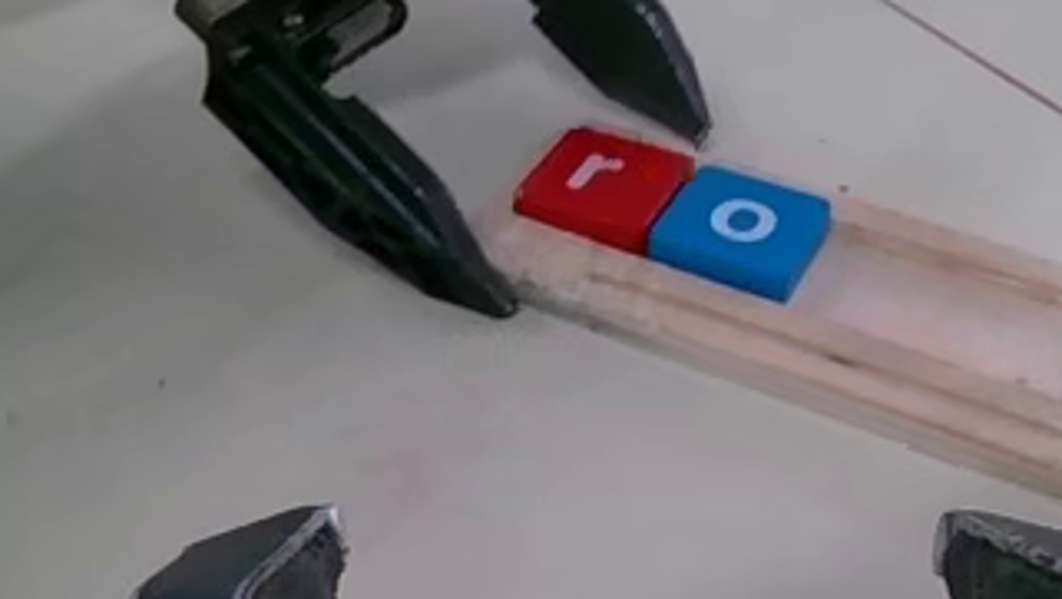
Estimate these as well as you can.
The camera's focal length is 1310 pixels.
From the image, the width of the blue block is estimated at 3.4 centimeters.
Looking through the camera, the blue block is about 27.9 centimeters away.
